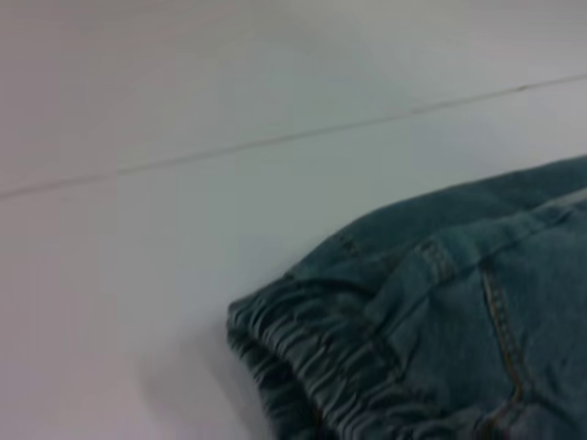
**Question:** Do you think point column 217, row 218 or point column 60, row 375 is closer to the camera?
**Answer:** Should be point column 60, row 375.

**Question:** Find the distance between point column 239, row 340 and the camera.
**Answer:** The depth is 29.7 cm.

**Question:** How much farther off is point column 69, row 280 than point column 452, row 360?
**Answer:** 4.7 cm more distance.

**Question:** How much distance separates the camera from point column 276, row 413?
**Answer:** Roughly 27.0 cm.

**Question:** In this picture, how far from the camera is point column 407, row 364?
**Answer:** That's 28.1 cm.

